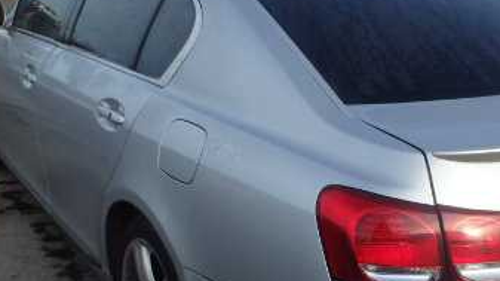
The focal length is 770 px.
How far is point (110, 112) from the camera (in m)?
2.18
